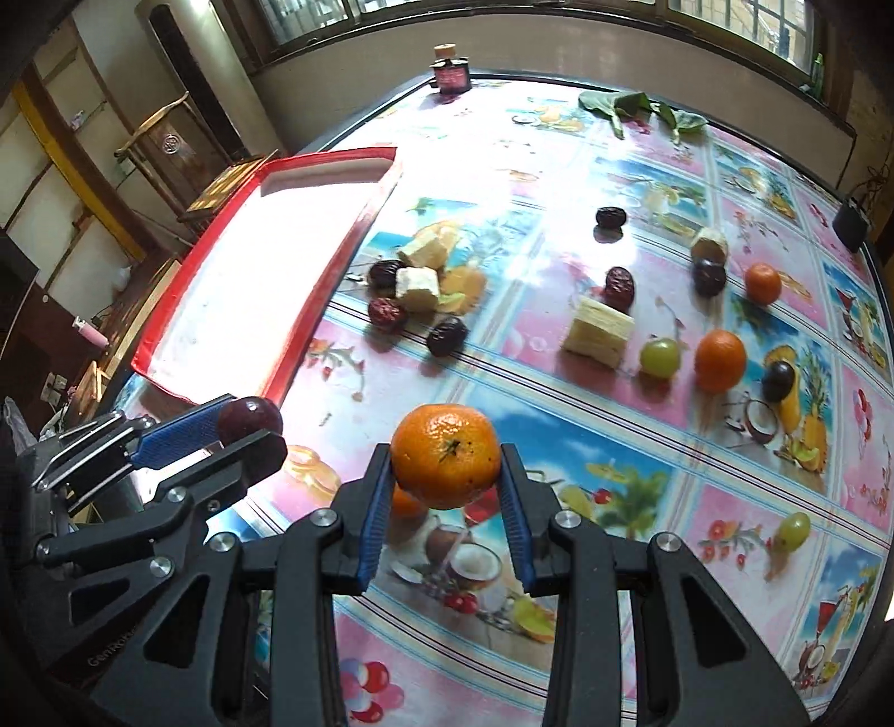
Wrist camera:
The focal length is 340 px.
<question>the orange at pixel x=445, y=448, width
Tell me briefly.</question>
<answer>Approximately 3.5 cm.</answer>
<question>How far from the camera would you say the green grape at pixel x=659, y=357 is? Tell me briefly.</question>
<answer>Around 16.5 cm.</answer>
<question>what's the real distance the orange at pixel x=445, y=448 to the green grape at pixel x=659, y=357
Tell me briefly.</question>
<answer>Looks like 13.9 cm.</answer>
